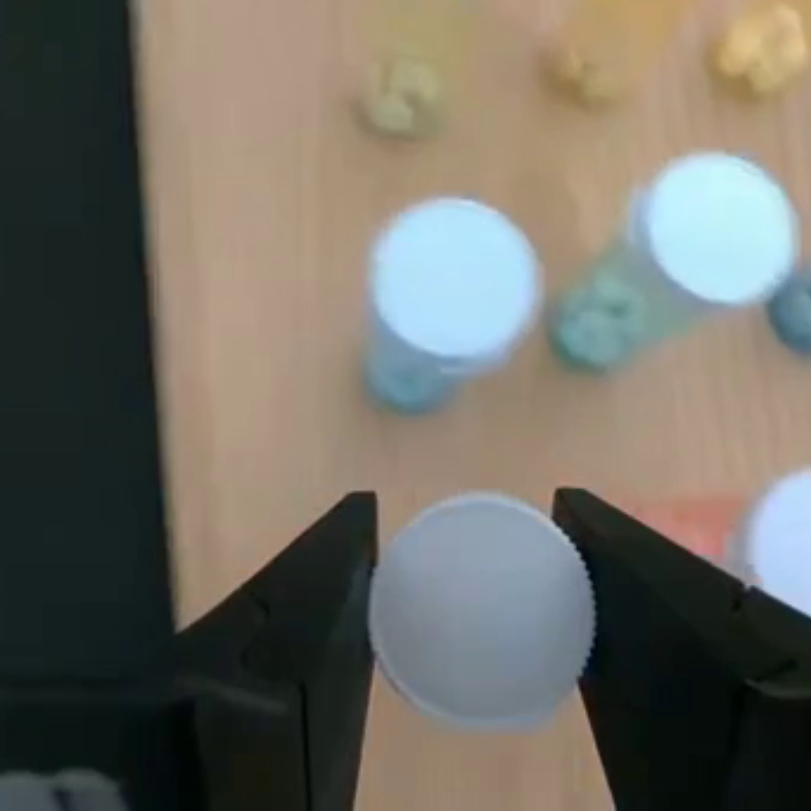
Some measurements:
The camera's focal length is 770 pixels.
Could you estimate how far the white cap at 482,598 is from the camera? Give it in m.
0.09 m
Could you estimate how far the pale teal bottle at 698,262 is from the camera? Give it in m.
0.13 m
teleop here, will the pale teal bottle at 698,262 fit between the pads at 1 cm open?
no
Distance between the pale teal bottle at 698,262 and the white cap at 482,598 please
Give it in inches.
3 in
